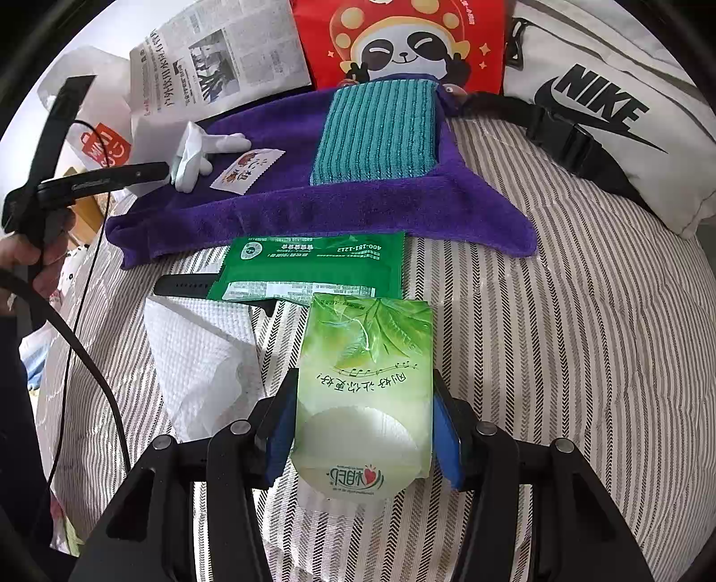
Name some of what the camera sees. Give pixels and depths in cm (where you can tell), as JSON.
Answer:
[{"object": "dark green wipes pack", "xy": [313, 264], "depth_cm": 16.1}, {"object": "striped bedding", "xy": [560, 358], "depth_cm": 11.4}, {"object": "white paper towel", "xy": [202, 358], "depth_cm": 13.5}, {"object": "light green tissue pack", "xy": [365, 394], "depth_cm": 9.6}, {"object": "small printed sachet", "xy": [247, 171], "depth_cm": 22.8}, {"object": "white Nike bag", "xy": [604, 103]}]

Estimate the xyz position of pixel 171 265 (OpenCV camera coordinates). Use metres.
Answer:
(-0.171, -0.035, 0.200)

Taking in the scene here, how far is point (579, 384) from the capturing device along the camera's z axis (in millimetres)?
105

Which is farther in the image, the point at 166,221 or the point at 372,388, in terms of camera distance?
the point at 166,221

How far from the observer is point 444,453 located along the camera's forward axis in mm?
80

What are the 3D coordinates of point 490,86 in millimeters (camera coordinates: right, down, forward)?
(143, -247, 213)

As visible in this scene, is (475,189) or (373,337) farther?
(475,189)

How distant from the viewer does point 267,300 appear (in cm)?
16.2

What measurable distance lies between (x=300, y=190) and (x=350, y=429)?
131mm

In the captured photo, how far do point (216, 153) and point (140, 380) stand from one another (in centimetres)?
25.8

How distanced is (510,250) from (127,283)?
339mm

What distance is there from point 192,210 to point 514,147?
0.286 m

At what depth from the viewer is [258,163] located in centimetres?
23.0

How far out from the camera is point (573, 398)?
0.337 ft

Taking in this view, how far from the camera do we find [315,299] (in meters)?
0.121

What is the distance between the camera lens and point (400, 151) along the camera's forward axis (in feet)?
0.505

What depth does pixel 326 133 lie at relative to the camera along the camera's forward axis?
17.9cm

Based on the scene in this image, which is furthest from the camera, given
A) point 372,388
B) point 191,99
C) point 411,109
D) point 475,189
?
point 191,99
